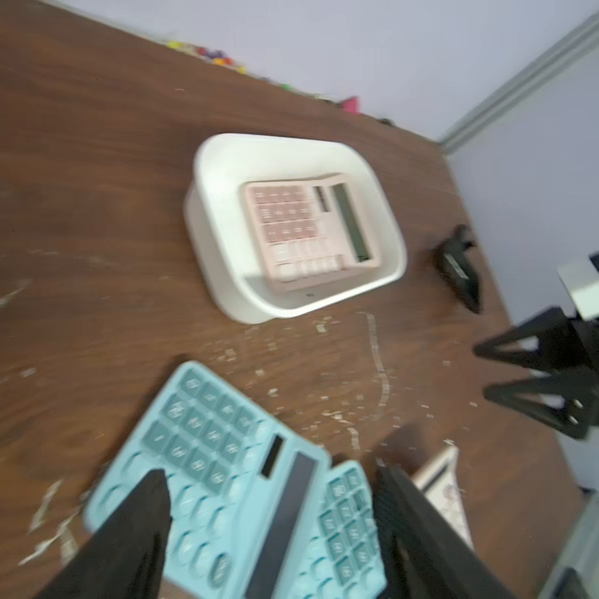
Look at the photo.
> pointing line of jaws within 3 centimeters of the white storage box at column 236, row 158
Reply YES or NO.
NO
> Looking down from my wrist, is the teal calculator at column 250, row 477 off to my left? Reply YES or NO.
YES
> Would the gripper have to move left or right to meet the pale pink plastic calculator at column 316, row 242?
right
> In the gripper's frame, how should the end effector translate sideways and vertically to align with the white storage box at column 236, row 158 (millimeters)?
left: 30 millimeters, up: 52 millimeters
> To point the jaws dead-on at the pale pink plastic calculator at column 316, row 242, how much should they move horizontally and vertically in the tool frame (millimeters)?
right: 54 millimeters, down: 31 millimeters
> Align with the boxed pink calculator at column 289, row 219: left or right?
right
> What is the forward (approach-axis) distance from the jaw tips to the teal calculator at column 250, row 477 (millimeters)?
106 millimeters
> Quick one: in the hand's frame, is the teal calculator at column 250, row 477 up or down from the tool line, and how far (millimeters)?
down: 141 millimeters
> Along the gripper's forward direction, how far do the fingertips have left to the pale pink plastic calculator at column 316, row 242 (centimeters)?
29.5 centimeters
